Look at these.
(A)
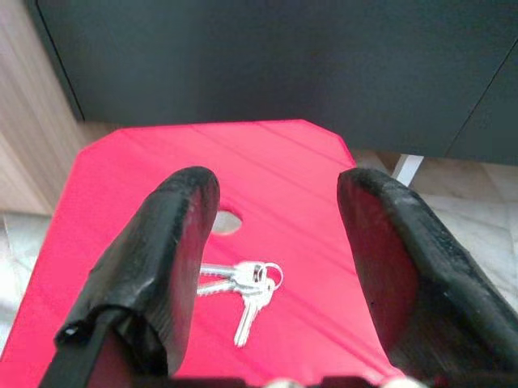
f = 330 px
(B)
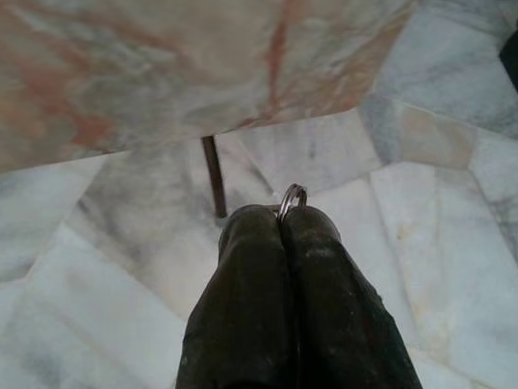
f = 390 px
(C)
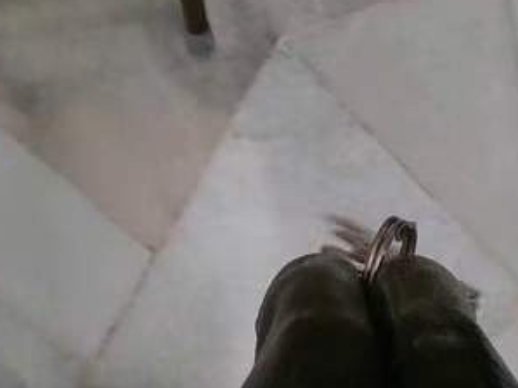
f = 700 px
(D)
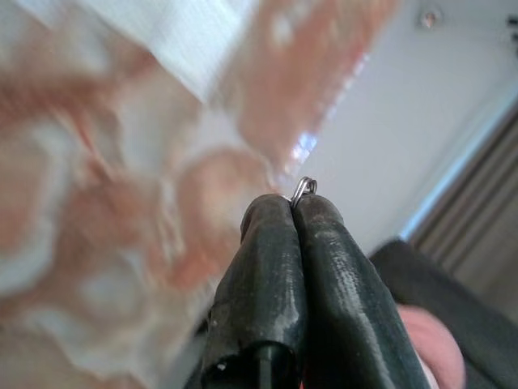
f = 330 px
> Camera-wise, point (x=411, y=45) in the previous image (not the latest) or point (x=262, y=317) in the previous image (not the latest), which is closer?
point (x=262, y=317) in the previous image (not the latest)
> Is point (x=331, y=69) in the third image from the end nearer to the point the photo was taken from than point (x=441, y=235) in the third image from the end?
yes
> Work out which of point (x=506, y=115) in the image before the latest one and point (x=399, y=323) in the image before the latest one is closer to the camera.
point (x=399, y=323) in the image before the latest one
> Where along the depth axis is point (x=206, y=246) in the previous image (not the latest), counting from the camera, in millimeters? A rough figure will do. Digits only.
661
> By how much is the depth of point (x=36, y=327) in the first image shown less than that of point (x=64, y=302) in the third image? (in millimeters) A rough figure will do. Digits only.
461
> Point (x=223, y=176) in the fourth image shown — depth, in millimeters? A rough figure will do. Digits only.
193
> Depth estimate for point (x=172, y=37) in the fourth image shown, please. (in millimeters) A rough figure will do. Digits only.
133
